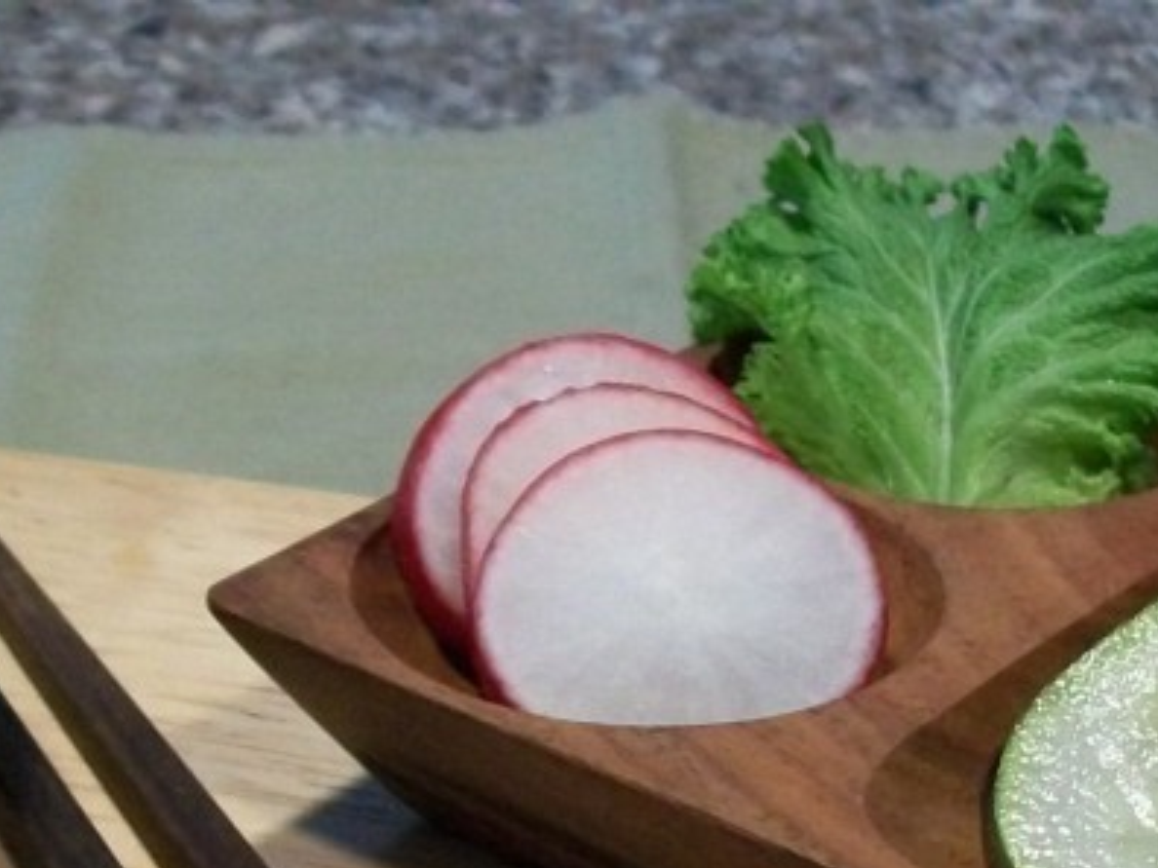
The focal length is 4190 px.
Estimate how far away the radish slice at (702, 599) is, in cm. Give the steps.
Opposite edges: (470, 593), (883, 593)
Actual size ≈ 3.8 cm
Size in the image = 883 - 470 = 413 px
Depth = focal length · actual size / size in the image = 4190 · 3.8 / 413 = 38.6 cm
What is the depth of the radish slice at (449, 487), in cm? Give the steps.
Opposite edges: (411, 597), (722, 383)
Actual size ≈ 3.6 cm
Size in the image = √((722 - 411)² + (597 - 383)²) = 378 px
Depth = focal length · actual size / size in the image = 4190 · 3.6 / 378 = 39.9 cm
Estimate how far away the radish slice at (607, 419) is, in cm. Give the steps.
Opposite edges: (463, 593), (764, 440)
Actual size ≈ 3.2 cm
Size in the image = √((764 - 463)² + (593 - 440)²) = 338 px
Depth = focal length · actual size / size in the image = 4190 · 3.2 / 338 = 39.7 cm
